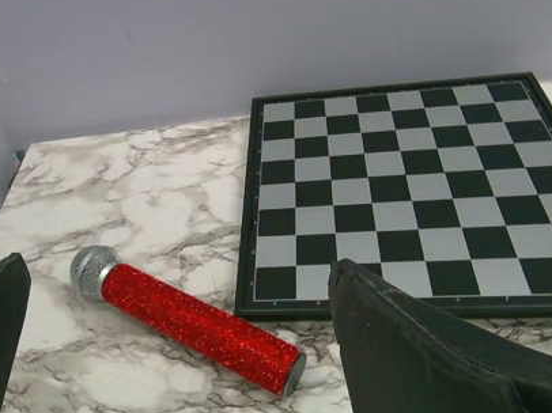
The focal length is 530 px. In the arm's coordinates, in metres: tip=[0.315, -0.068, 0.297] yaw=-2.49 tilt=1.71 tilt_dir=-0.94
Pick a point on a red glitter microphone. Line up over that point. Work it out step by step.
Red glitter microphone: at (225, 337)
Spot straight below the gripper: below the image
Gap right in the image ≈ -0.017 m
Gap up in the image ≈ 0.140 m
Image right, in the arm's axes = (cos(yaw), sin(yaw)) = (cos(-2.49), sin(-2.49)) = (-0.795, -0.606)
Image up, in the arm's axes = (-sin(yaw), cos(yaw)) = (0.606, -0.795)
Move = gap right × image right + gap up × image up = -0.017 × (-0.795, -0.606) + 0.140 × (0.606, -0.795) = (0.098, -0.101) m
Goal = tip + move = (0.315, -0.068) + (0.098, -0.101) = (0.413, -0.169) m
Length of the move = √(0.098² + (-0.101)²) = 0.141 m
Lined up before moving (within 0.02 m)? 0.141 ≥ 0.02, so no
